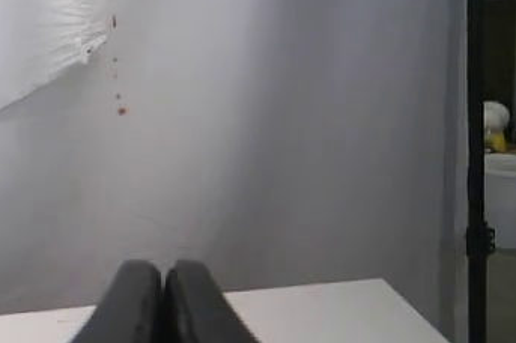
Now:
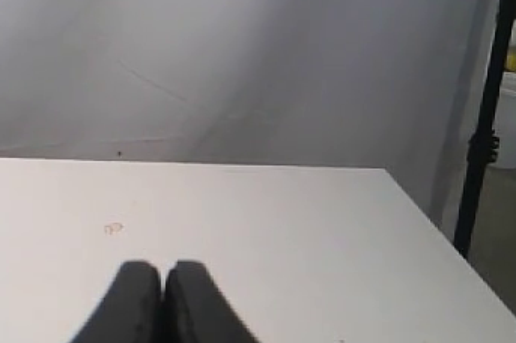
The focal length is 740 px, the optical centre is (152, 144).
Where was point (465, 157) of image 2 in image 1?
[464, 252]
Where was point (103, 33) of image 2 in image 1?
[88, 175]
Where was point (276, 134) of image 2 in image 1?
[271, 252]
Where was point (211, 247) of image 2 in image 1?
out of view
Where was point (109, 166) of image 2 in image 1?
hidden
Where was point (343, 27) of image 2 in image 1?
[320, 140]
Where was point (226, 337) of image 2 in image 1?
on the gripper
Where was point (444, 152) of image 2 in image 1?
[442, 249]
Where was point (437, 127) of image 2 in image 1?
[429, 225]
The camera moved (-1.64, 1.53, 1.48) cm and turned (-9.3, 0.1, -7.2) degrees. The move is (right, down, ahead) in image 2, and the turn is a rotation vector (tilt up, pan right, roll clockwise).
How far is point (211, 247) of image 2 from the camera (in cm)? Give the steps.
Same point in image 1: out of view, so can't triangulate
Estimated depth ≈ 58.4 cm
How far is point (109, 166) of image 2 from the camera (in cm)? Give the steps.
Same point in image 1: hidden, so can't triangulate
Estimated depth ≈ 71.1 cm
